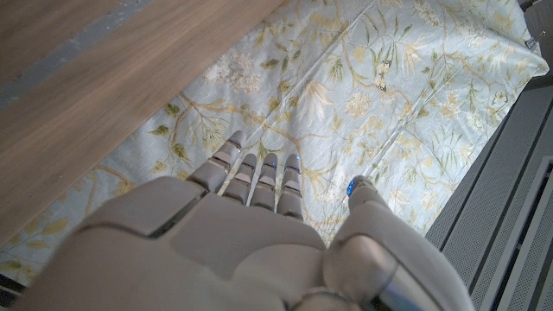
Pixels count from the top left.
### Which of the two, the point at [486, 102] or the floral curtain seen at [346, 95], is further from the camera?
The point at [486, 102].

### whats closer to the camera the point at [493, 36] or the point at [265, 74]
The point at [265, 74].

### i need the depth for the point at [446, 61]
Report lengths in centimetres.
Roughly 65.2cm.

### Determine whether the point at [232, 15] is positioned farther from the camera than the point at [470, 40].
Nope.

### How far off is the point at [439, 34] from whoever took this picture, in centimetres?
Roughly 61.7cm.

### Calculate the distance from the point at [446, 61] to the point at [265, 74]. Report lengths in centimetres.
Roughly 63.6cm.

